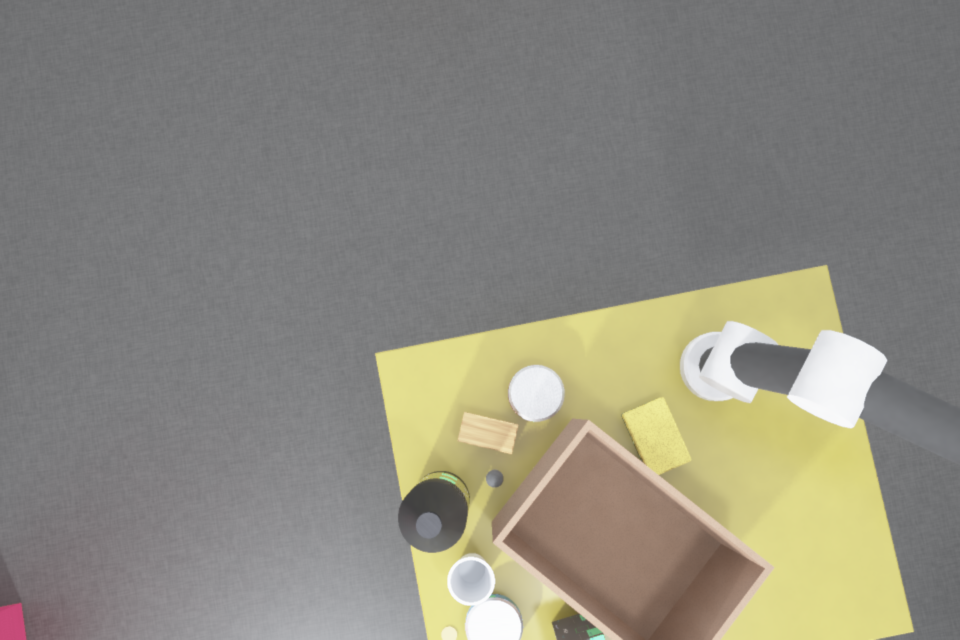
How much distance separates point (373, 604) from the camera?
2.09 metres

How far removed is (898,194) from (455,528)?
1591 millimetres

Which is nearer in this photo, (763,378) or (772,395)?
(763,378)

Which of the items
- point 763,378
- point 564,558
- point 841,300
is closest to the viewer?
point 763,378

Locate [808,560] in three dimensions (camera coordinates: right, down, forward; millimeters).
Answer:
(497, 364, 1364)

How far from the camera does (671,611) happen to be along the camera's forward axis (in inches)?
53.06

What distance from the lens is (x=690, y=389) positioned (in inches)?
54.27

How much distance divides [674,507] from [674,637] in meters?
0.19

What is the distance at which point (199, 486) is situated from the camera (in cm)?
212.0

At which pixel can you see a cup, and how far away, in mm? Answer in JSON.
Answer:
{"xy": [471, 580], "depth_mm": 1360}

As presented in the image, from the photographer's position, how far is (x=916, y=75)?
7.256 feet

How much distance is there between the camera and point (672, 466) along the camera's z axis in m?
1.35

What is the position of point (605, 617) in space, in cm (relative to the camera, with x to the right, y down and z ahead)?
(17.1, 40.5, 122.8)

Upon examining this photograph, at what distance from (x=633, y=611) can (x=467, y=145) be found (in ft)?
4.05

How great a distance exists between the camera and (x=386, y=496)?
2.12 metres

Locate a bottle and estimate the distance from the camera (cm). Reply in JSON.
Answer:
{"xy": [435, 512], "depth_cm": 108.5}

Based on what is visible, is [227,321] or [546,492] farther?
[227,321]

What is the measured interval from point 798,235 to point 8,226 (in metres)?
1.91

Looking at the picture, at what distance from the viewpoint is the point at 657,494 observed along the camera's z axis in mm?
1372
